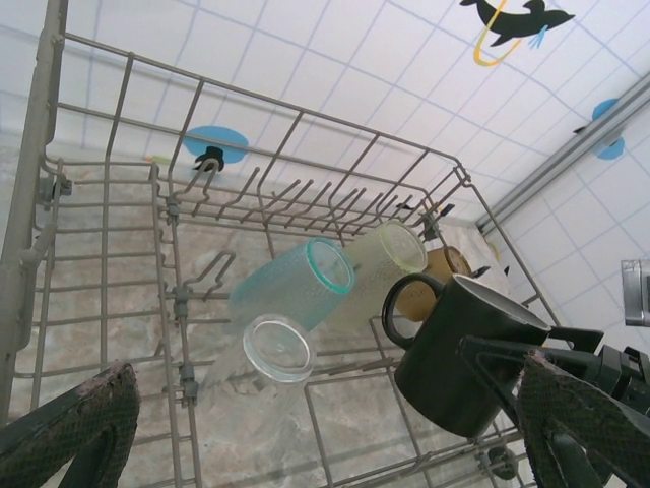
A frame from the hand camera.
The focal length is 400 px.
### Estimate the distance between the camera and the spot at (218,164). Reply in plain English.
The depth at the spot at (218,164) is 578 mm.

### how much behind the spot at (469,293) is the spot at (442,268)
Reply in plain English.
The depth of the spot at (442,268) exceeds that of the spot at (469,293) by 152 mm.

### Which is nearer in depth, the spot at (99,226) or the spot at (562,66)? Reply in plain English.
Weighing the spot at (99,226) against the spot at (562,66) for camera distance, the nearer is the spot at (99,226).

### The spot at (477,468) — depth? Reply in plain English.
The distance from the camera to the spot at (477,468) is 461 mm.

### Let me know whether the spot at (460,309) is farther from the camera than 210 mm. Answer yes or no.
Yes.

